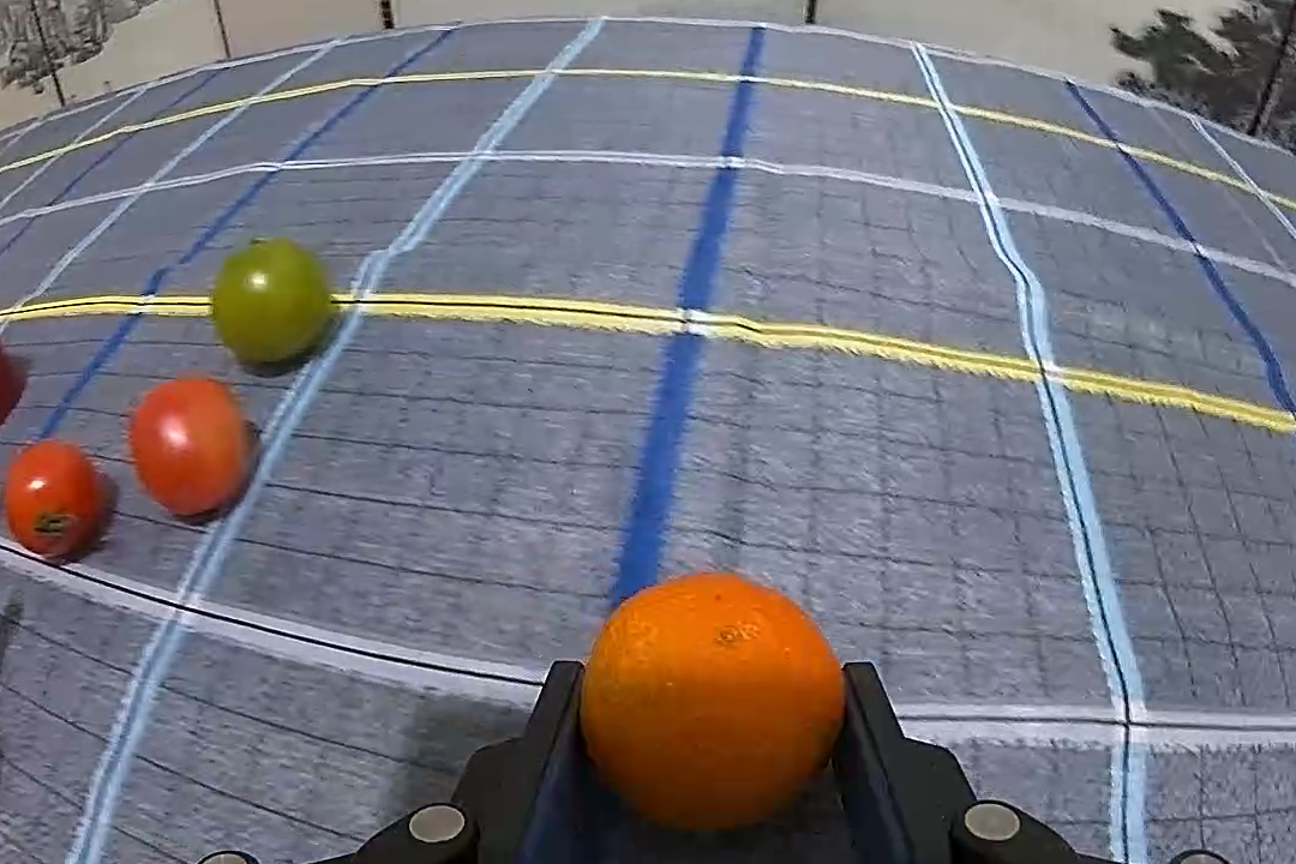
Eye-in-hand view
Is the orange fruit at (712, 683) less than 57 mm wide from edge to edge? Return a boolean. true
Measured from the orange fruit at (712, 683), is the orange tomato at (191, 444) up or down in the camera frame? up
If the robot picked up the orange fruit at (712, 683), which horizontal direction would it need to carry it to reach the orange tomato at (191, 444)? left
